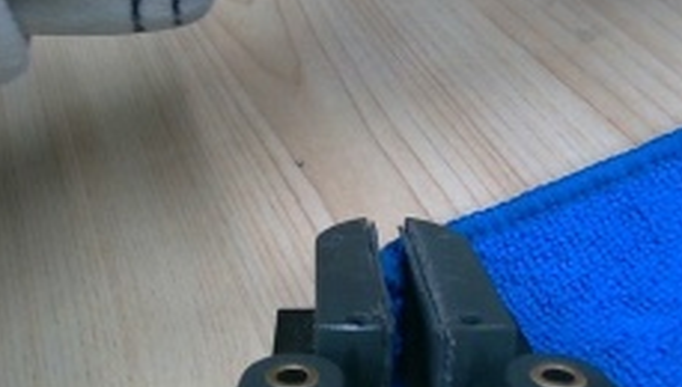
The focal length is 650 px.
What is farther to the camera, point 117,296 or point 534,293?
point 117,296

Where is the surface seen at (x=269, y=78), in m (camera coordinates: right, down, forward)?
(-0.020, -0.032, 0.182)

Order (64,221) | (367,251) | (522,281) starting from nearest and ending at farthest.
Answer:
(367,251) → (522,281) → (64,221)

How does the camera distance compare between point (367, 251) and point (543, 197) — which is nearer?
point (367, 251)

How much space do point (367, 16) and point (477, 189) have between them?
0.229 ft

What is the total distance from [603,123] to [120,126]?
0.13 m

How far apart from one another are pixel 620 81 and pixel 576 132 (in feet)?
0.07

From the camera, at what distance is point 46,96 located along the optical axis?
193 millimetres

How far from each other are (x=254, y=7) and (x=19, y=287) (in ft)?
0.35

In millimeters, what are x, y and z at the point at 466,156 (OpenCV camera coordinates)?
(30, -9, 156)

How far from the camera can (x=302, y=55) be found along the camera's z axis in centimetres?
18.6

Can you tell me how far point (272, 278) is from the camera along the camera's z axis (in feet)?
0.47

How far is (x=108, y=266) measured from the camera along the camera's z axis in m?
0.15

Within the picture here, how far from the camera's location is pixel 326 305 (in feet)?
0.27

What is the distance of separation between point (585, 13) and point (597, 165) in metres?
0.05

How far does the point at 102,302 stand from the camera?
146 millimetres

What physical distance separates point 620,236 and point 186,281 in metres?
0.09

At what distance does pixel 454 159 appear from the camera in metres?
0.15

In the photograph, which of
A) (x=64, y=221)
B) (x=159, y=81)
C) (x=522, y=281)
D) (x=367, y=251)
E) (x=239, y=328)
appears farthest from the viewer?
(x=159, y=81)

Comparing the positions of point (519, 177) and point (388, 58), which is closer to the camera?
point (519, 177)

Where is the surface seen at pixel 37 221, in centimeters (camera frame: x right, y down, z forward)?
(-7.8, 0.7, 16.4)

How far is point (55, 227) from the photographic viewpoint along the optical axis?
16.2cm

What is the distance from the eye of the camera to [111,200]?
0.540 ft
